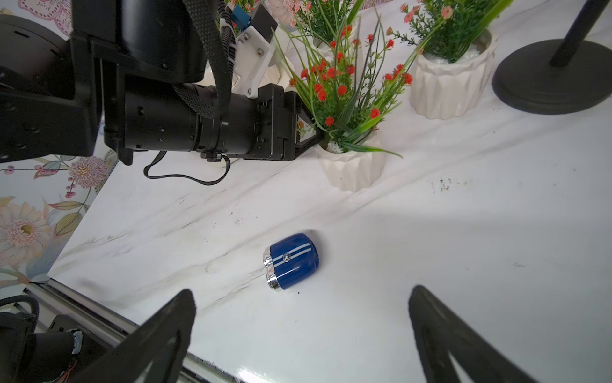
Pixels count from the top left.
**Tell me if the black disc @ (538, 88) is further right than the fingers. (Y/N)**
Y

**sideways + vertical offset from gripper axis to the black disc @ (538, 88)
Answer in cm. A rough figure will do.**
right by 30cm, up by 7cm

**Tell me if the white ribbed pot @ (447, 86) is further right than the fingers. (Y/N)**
Y

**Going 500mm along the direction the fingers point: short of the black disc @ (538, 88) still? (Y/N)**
N

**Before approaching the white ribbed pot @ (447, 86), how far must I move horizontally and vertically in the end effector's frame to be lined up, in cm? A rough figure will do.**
right by 19cm, up by 7cm

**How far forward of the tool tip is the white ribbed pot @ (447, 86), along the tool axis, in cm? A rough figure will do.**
23cm

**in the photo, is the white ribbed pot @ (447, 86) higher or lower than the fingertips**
higher

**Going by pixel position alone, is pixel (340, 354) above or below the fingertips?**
below

